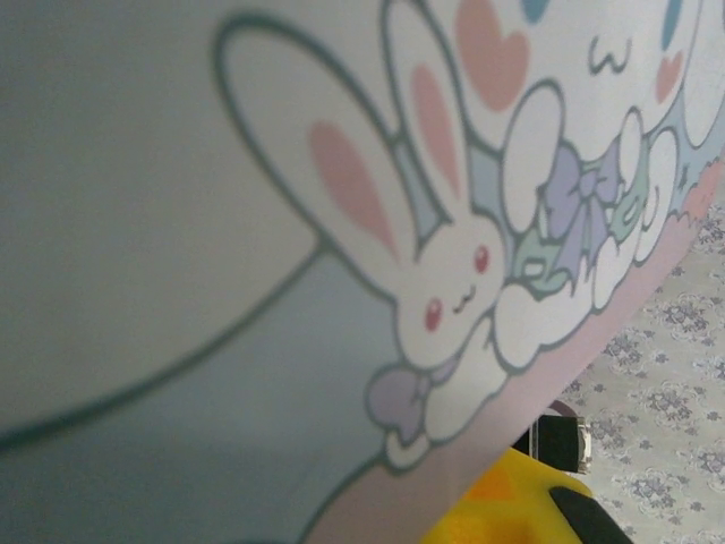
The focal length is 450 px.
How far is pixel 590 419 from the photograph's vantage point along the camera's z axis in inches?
23.87

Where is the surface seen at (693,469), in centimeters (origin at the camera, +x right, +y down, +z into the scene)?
(41.2, 24.9, 55.6)

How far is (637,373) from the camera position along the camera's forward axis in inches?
23.14

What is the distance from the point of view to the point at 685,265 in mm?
572

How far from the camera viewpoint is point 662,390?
57.5cm

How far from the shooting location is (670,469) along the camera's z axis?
0.57 metres

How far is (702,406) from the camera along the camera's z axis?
55.6 centimetres

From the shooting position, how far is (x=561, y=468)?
190mm

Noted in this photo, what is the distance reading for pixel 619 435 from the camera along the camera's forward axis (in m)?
0.59

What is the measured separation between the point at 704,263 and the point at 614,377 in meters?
0.19

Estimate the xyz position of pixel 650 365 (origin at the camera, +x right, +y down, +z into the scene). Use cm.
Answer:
(37.4, 12.3, 58.2)

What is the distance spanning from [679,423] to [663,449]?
0.04 metres

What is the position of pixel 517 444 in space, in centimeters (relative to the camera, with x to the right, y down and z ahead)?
(6.6, 7.6, 19.4)

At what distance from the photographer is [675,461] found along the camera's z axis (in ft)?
1.85
